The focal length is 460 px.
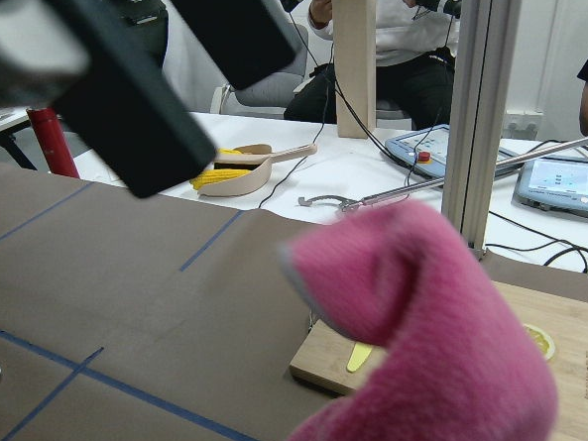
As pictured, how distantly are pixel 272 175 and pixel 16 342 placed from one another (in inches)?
28.68

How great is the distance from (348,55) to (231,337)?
3.003ft

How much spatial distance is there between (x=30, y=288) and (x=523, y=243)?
34.70 inches

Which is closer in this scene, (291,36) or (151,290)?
(291,36)

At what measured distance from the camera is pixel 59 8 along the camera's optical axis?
5.15 inches

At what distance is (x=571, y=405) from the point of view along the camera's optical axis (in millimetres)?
465

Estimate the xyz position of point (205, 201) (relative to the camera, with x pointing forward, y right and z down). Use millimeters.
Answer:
(1137, -219, -47)

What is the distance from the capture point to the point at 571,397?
0.47 m

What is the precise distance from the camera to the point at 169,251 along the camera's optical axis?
787 mm

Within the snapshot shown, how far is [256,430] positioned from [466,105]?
1.492ft

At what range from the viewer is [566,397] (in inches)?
18.63

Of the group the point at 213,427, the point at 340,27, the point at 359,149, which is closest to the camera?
the point at 213,427

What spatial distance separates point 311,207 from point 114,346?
0.57 metres

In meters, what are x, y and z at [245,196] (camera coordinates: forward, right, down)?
(1.141, -0.121, -0.059)

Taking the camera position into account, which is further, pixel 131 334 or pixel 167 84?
pixel 131 334

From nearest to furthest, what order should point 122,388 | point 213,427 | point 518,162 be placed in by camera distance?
point 213,427 < point 122,388 < point 518,162

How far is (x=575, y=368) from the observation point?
50.2cm

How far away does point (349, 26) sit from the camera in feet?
3.98

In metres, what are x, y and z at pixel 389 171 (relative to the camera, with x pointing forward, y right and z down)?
(1.180, 0.245, -0.125)

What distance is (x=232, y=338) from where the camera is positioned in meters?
0.60

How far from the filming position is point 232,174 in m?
1.17

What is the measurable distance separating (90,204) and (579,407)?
2.948ft

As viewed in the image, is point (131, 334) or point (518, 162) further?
point (518, 162)
